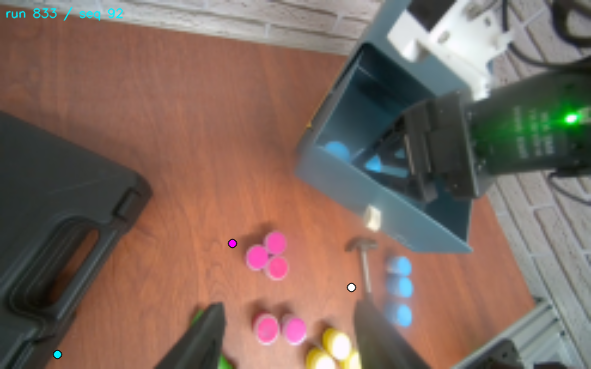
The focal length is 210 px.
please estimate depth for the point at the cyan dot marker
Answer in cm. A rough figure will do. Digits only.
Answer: 24
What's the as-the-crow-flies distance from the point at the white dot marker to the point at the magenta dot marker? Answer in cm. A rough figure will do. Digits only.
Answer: 22
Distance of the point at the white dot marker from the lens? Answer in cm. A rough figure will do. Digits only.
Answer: 37
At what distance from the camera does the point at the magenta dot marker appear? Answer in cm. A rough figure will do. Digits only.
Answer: 33
